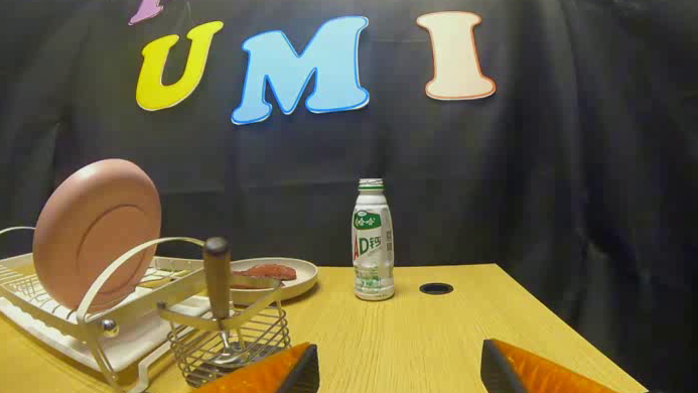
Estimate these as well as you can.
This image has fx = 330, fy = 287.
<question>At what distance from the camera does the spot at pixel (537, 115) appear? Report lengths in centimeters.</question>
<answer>It's about 63.1cm away.</answer>
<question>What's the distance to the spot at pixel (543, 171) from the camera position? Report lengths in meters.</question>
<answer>Maybe 0.633m.</answer>
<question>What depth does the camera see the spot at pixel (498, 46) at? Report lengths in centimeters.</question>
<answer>That's 64.8cm.</answer>
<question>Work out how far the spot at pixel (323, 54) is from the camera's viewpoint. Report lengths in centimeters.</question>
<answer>Maybe 72.1cm.</answer>
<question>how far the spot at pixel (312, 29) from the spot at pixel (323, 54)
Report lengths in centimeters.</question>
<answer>Looks like 10.2cm.</answer>
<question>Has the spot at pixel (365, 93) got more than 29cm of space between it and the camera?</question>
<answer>yes</answer>
